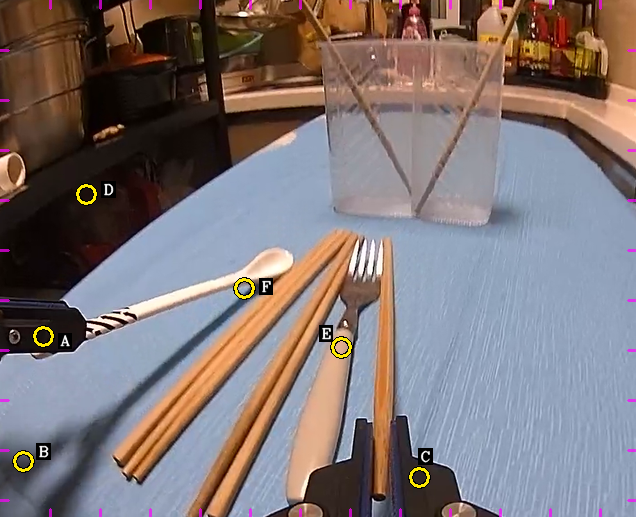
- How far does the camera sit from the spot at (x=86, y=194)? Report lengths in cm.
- 73.7 cm
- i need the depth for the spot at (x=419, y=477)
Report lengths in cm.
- 7.8 cm
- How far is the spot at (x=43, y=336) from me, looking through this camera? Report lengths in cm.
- 14.4 cm
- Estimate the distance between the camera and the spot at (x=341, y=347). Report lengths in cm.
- 20.6 cm
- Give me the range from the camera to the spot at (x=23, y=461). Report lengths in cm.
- 16.4 cm
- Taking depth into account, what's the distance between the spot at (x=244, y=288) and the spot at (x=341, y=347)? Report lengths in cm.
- 10.3 cm
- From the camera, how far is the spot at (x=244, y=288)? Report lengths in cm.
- 28.5 cm
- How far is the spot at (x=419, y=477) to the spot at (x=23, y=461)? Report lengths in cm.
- 20.5 cm
